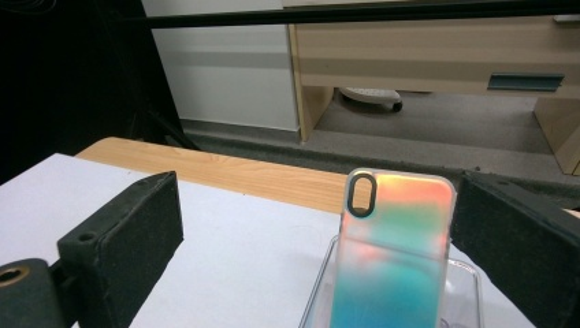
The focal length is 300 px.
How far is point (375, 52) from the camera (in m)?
1.21
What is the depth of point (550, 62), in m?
0.99
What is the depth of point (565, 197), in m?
1.14
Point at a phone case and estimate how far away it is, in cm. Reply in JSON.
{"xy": [393, 237], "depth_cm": 20.4}
